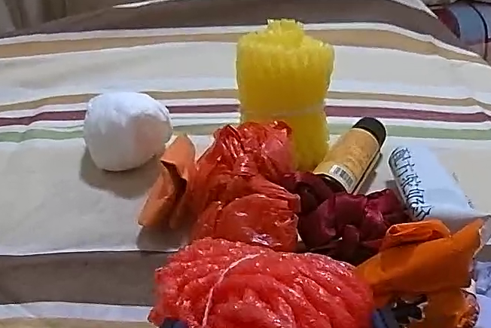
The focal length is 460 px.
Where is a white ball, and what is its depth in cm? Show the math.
Pixel: (129, 127)
Edges: (128, 92), (128, 170)
Apparent size = 170 - 92 = 78 px
Physical size ≈ 4.0 cm
Depth = focal length · physical size / apparent size = 460 · 4.0 / 78 = 23.6 cm
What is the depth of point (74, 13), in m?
1.539
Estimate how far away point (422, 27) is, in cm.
38.9
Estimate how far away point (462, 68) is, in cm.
35.7
